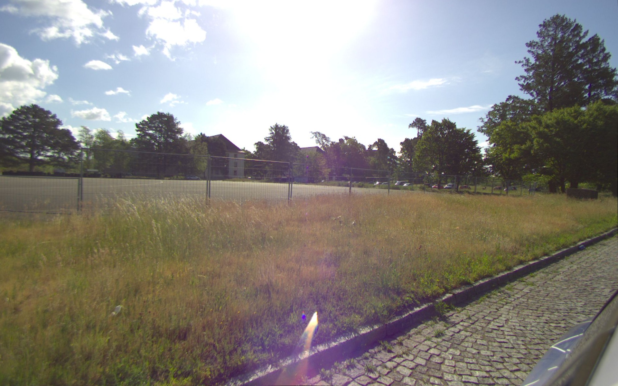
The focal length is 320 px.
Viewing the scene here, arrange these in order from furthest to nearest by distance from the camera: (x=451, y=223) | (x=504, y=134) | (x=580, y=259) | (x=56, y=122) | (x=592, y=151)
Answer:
(x=56, y=122) > (x=504, y=134) > (x=592, y=151) > (x=451, y=223) > (x=580, y=259)

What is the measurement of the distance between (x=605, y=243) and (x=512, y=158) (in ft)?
130

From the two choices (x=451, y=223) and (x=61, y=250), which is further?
(x=451, y=223)

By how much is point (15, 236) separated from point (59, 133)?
94844 millimetres

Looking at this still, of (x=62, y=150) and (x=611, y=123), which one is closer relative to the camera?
(x=611, y=123)

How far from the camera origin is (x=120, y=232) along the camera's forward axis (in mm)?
5115

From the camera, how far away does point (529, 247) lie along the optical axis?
6.50 m

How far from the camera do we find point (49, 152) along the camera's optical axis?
250 ft

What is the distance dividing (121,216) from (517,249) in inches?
298

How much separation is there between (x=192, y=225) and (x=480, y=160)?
162 feet

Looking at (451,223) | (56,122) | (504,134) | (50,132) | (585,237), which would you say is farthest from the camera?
(56,122)

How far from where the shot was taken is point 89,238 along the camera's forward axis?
561 centimetres

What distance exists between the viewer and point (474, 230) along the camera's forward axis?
7420 millimetres

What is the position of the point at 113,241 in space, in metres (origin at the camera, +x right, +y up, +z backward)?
(-2.89, -0.76, -4.83)

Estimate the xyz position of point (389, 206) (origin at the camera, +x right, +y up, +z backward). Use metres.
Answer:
(2.69, -0.53, -10.17)

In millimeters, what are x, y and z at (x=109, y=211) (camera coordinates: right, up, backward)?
(-3655, -408, -5990)

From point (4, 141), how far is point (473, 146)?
9464 centimetres

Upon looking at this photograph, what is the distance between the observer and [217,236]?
569 cm

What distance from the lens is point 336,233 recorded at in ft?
20.7

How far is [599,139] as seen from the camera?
1342 inches

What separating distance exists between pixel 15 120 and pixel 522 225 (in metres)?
99.3

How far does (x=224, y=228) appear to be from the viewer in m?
5.93

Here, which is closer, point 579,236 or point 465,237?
point 465,237
